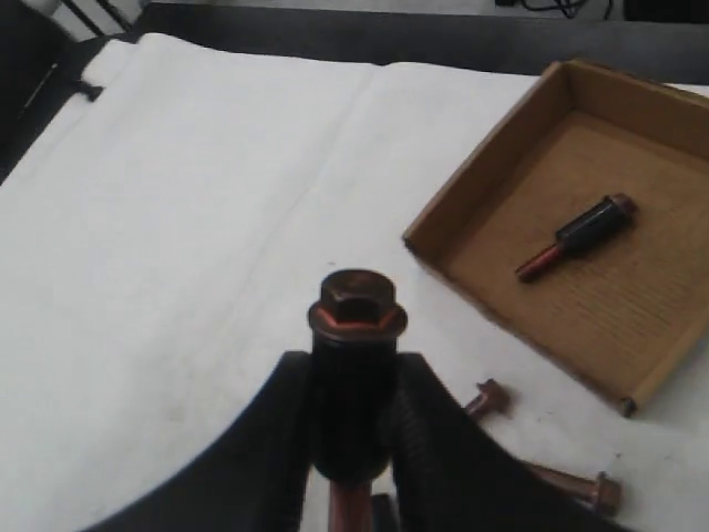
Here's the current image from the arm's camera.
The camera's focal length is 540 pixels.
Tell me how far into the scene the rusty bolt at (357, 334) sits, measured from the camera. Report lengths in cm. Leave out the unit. 10.5
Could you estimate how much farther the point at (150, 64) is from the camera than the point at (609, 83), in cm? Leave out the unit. 27.8
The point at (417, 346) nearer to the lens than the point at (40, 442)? yes
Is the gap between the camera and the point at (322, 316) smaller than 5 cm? no
